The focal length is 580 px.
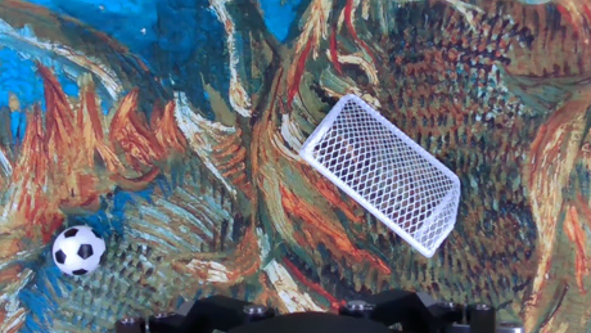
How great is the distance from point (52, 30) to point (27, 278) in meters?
0.189

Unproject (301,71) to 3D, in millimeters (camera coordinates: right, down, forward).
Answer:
(4, -72, 440)

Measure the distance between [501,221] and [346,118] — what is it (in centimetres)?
14.9

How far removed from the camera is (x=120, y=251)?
45.0 cm

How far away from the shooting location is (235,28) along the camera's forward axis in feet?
1.447

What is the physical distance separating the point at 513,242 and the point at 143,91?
0.307m

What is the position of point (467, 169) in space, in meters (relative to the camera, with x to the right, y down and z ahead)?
(0.132, 0.002, 0.443)

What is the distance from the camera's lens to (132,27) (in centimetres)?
44.2

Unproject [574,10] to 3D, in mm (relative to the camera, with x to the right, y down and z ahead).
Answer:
(213, -118, 435)

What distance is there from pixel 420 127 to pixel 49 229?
11.54 inches

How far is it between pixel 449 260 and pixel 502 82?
14.2cm

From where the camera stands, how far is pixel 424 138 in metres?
0.440

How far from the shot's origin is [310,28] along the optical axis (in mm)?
438

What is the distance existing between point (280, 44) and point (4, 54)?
0.685ft

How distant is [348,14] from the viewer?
17.23 inches

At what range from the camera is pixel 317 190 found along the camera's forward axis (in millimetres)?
446

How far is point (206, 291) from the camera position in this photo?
1.479ft

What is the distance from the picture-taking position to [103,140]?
1.463ft
